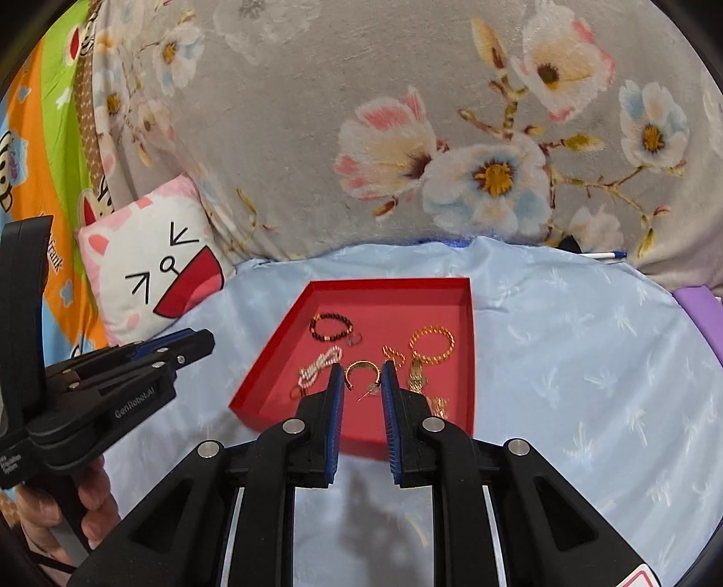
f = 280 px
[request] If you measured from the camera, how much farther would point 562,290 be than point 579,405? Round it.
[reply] 4 inches
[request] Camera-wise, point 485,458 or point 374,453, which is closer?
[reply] Point 485,458
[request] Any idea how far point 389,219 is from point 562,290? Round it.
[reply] 13 inches
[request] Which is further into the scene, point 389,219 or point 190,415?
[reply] Point 389,219
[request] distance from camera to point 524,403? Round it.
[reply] 10 inches
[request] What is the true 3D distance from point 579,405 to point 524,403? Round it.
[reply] 3 inches
